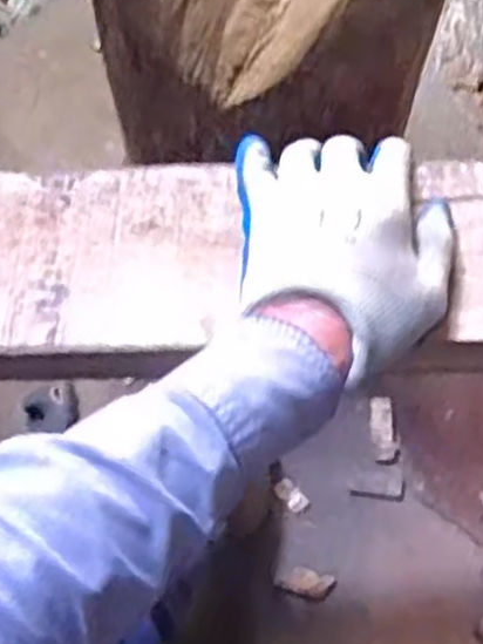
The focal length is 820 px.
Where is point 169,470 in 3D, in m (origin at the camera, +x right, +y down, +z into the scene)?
(-0.029, 0.061, 0.343)

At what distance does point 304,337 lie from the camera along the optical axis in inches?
15.25

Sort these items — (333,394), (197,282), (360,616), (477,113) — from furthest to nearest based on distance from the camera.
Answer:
1. (477,113)
2. (360,616)
3. (197,282)
4. (333,394)

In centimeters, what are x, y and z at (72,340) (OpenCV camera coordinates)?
(-9.2, 1.0, 46.1)

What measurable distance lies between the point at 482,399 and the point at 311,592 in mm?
295

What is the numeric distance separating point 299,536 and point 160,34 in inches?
21.06

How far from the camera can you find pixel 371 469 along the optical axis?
0.913 meters

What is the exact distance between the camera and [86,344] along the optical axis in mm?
462

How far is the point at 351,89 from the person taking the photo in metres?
0.773

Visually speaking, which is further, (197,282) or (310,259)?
(197,282)

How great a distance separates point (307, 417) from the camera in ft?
1.261

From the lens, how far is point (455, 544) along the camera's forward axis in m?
0.875

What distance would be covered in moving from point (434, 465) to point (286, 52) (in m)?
0.472

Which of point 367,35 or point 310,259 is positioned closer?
point 310,259

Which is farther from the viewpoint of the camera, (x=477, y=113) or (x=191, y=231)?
(x=477, y=113)

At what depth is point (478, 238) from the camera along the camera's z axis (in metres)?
0.459

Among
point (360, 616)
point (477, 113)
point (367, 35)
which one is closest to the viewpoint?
point (367, 35)

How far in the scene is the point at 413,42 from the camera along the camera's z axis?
767mm

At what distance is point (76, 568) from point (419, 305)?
0.205 m

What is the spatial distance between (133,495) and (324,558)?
0.600m

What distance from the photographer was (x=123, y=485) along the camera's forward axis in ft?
1.077

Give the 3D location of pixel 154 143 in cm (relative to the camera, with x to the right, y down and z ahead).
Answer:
(-9.5, -19.8, 92.3)

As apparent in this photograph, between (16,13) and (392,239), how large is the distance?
1.027 m
